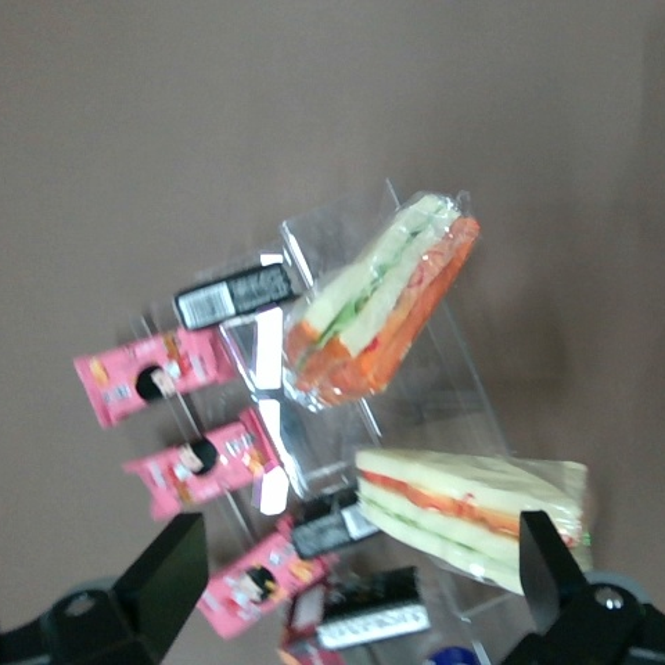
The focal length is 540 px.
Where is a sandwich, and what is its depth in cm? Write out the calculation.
Location: (452, 506)
Opposite edges: (463, 570), (473, 456)
Span in pixels = √((473 − 463)² + (570 − 456)²) = 114 px
Physical span ≈ 6.3 cm
Depth = focal length × physical span ÷ span in pixels = 540 × 6.3 ÷ 114 = 29.8 cm
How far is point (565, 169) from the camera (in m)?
0.49
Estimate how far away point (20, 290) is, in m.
0.48
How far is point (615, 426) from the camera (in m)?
0.51
